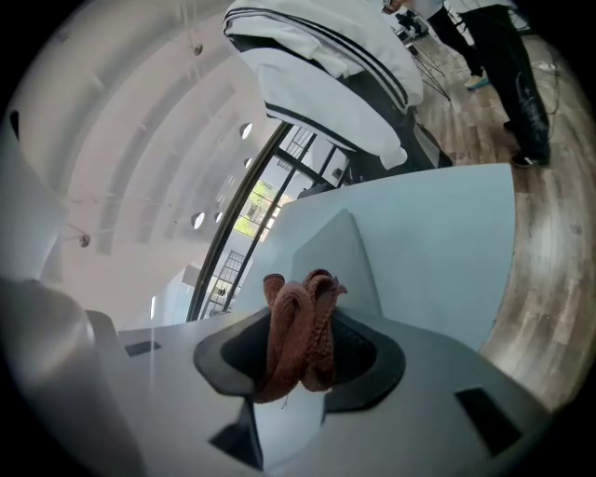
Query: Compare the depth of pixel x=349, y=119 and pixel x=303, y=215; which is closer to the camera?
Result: Pixel x=349, y=119.
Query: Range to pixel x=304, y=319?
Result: 0.077 m.
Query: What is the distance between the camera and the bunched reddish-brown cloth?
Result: 0.076 m.
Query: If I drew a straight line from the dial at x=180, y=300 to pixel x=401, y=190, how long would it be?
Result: I can't answer that: there isn't a dial in the photo.
